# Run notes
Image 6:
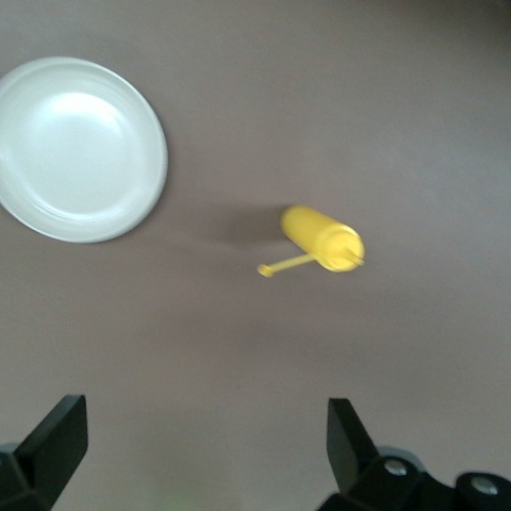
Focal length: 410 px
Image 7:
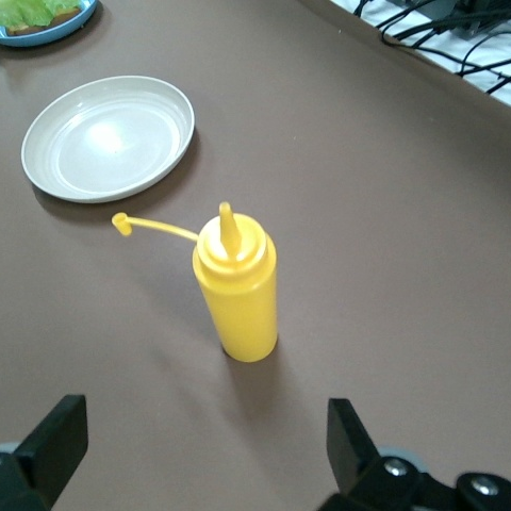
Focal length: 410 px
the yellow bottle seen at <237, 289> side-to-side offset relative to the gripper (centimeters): right 1
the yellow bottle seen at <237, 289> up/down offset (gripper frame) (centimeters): up 4
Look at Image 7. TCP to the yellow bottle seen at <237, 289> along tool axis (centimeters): 6
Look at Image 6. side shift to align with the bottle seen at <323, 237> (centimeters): right 10
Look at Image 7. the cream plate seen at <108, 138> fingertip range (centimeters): 41
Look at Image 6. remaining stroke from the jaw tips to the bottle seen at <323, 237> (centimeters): 25
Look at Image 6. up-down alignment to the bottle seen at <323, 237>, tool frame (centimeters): up 5
